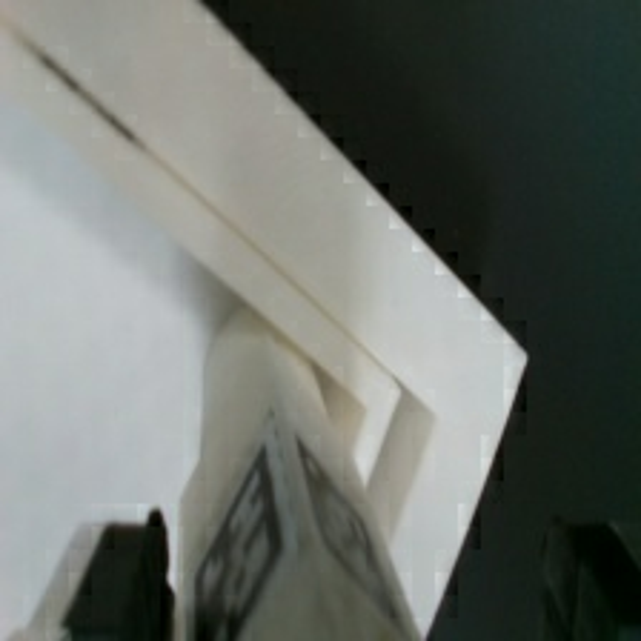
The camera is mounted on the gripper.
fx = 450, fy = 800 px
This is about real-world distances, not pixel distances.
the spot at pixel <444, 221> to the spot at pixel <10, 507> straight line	13.3 cm.
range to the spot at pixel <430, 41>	13.1 cm.
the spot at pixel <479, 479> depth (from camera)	12.5 cm.
